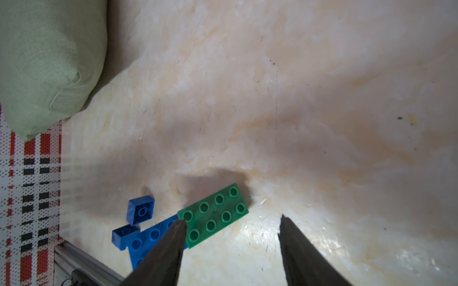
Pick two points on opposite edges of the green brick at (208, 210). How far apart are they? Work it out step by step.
True span ≈ 3.2 cm
Edge pixels: (203, 199), (219, 230)
Apparent span = sqrt((219 - 203)^2 + (230 - 199)^2) = 35 px
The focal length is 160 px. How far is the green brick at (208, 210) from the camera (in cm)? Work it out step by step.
Depth = focal length * true span / apparent span = 160 * 3.2 / 35 = 14.6 cm
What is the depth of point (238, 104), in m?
0.190
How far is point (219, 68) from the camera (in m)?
0.207
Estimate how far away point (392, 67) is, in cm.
12.1
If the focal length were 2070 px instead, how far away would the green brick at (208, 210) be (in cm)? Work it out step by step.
Depth = focal length * true span / apparent span = 2070 * 3.2 / 35 = 189.3 cm
